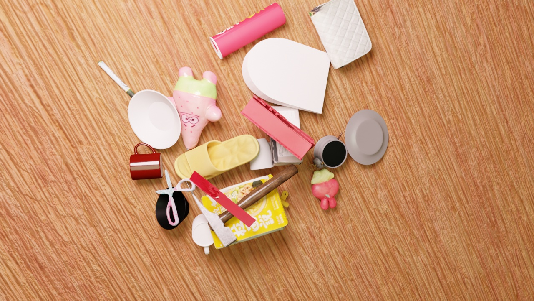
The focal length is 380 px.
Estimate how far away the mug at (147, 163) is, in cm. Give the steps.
Edge pixels: (143, 142), (143, 179)
True size across the line of sight: about 10.6 cm
Size in the image = 179 - 142 = 37 px
Distance = focal length * true size / size in the image = 380 * 10.6 / 37 = 108.9 cm
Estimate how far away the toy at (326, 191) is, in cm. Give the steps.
Edge pixels: (325, 168), (325, 209)
True size across the line of sight: about 13.2 cm
Size in the image = 209 - 168 = 41 px
Distance = focal length * true size / size in the image = 380 * 13.2 / 41 = 122.3 cm
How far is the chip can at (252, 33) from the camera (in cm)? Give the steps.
Edge pixels: (213, 49), (283, 10)
True size across the line of sight: about 23.2 cm
Size in the image = sqrt((283 - 213)^2 + (49 - 10)^2) = 80 px
Distance = focal length * true size / size in the image = 380 * 23.2 / 80 = 110.2 cm
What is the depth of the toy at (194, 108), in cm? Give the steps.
Edge pixels: (183, 66), (194, 147)
True size across the line of sight: about 23.5 cm
Size in the image = sqrt((194 - 183)^2 + (147 - 66)^2) = 82 px
Distance = focal length * true size / size in the image = 380 * 23.5 / 82 = 108.9 cm
